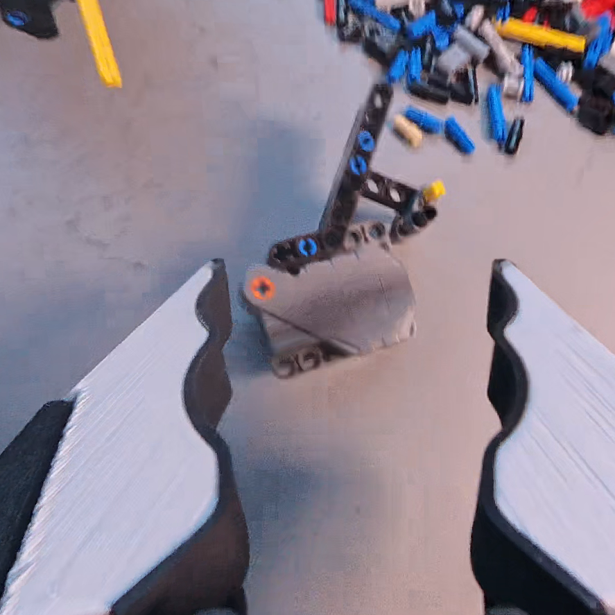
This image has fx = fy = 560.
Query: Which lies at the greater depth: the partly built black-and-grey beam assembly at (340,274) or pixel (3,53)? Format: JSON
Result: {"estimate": "pixel (3,53)"}
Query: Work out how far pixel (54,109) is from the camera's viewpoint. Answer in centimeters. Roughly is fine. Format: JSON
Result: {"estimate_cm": 22}
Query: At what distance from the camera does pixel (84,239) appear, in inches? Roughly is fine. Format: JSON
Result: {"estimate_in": 8}
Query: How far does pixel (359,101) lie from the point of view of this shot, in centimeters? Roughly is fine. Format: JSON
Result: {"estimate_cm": 22}
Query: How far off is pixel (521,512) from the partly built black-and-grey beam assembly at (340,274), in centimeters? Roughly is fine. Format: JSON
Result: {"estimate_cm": 10}
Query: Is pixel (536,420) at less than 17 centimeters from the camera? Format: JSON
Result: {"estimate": true}
